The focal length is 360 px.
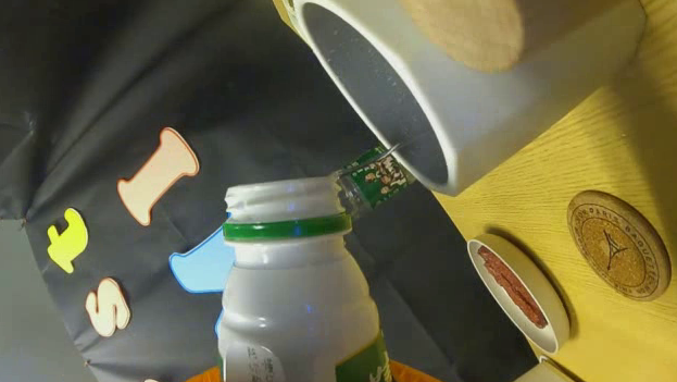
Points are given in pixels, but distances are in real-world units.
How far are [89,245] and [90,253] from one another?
0.091ft

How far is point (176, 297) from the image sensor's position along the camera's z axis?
2.770ft

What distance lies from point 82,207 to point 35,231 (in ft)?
1.034

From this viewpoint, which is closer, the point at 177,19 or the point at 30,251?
the point at 177,19

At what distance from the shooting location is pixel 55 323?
35.49 inches

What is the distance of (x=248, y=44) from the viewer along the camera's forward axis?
2.763ft

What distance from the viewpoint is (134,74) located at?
803 mm

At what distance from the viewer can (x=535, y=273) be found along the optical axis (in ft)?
0.879

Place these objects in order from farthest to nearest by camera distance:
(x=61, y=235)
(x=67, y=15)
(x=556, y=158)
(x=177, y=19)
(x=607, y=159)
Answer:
(x=61, y=235) > (x=177, y=19) > (x=67, y=15) > (x=556, y=158) > (x=607, y=159)

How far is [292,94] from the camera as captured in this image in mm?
823

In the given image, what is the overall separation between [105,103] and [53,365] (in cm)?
104.3

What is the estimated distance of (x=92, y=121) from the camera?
0.841m

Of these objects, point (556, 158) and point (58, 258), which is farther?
point (58, 258)

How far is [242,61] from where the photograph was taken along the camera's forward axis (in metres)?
0.843

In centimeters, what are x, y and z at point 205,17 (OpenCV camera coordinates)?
(-32.9, -52.1, 77.3)

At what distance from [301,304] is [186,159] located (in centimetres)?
86.6

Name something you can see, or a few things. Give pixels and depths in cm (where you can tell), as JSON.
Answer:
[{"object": "white plastic bottle", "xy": [309, 360], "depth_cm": 8.3}, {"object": "white cup", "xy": [481, 101]}, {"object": "round cork coaster", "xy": [618, 243], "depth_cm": 14.1}, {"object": "small white round dish", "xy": [523, 292]}]

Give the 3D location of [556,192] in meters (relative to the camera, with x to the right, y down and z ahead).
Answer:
(0.133, -0.002, 0.188)
